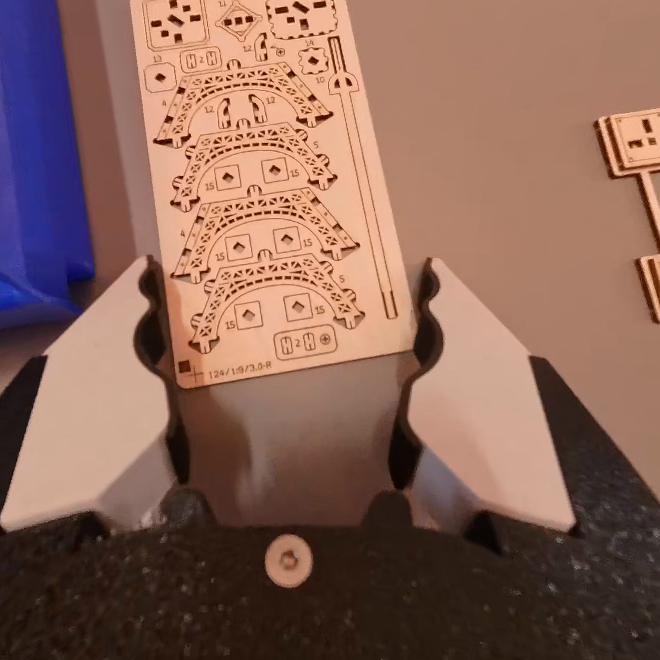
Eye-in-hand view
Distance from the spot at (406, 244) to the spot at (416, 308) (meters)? 0.026
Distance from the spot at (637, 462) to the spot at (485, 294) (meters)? 0.079
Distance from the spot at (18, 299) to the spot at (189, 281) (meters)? 0.061
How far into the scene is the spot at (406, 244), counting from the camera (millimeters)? 153
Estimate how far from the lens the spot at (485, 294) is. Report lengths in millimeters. 155
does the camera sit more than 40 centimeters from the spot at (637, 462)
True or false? false
